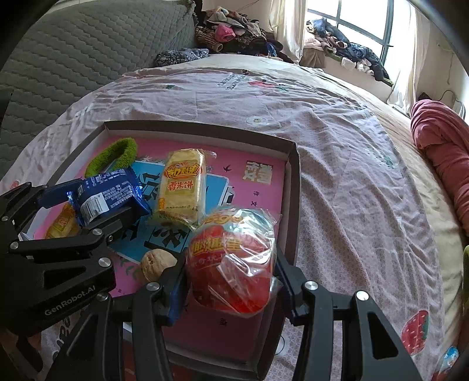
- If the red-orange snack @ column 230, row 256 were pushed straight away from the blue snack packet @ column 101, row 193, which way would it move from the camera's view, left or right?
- Right.
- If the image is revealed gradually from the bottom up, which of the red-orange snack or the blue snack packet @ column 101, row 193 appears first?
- The red-orange snack.
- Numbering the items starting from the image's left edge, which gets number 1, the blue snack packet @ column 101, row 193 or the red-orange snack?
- The blue snack packet.
